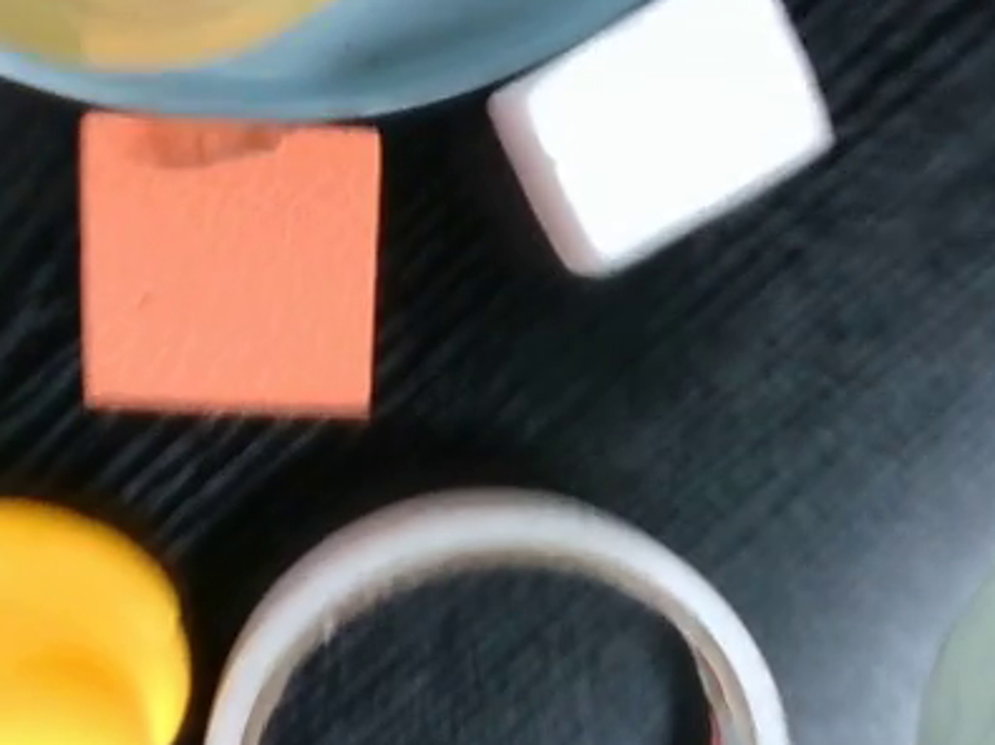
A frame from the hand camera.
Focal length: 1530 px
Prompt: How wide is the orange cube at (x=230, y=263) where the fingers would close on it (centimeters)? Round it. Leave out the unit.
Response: 4

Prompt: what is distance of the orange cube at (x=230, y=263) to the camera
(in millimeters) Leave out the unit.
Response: 220

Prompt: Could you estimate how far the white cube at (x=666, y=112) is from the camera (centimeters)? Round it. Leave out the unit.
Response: 23

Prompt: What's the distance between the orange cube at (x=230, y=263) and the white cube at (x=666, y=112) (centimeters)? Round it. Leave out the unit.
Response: 7

